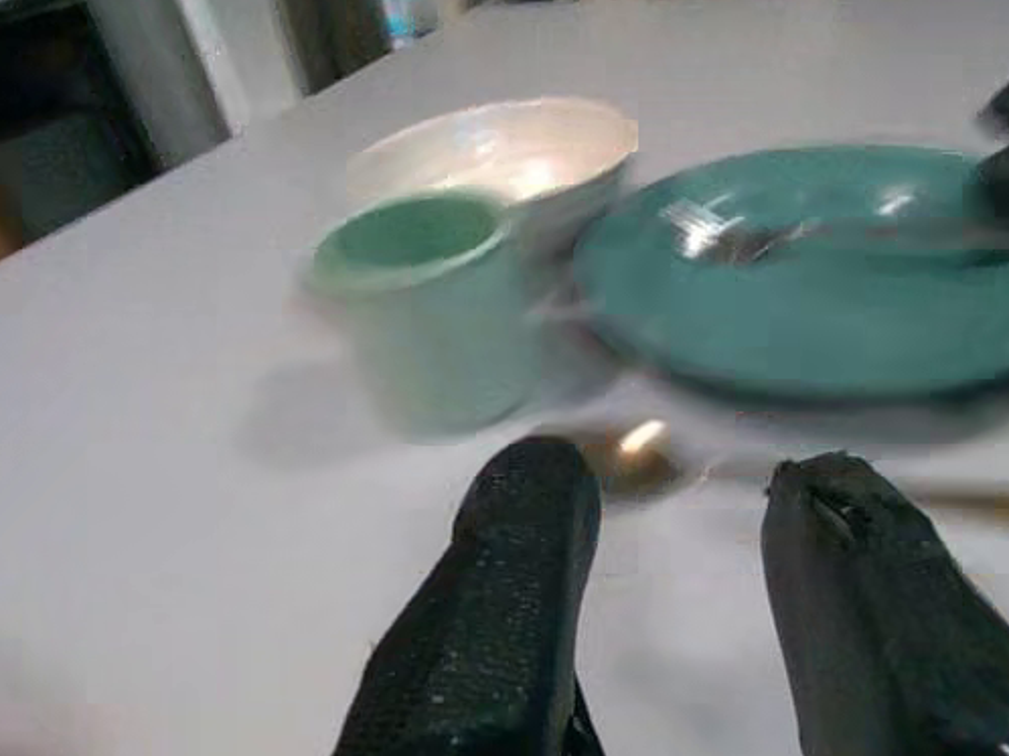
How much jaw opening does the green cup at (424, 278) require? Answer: 7.1 cm.
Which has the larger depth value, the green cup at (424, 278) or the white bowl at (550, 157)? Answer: The white bowl.
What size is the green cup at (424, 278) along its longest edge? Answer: 10.4 cm.
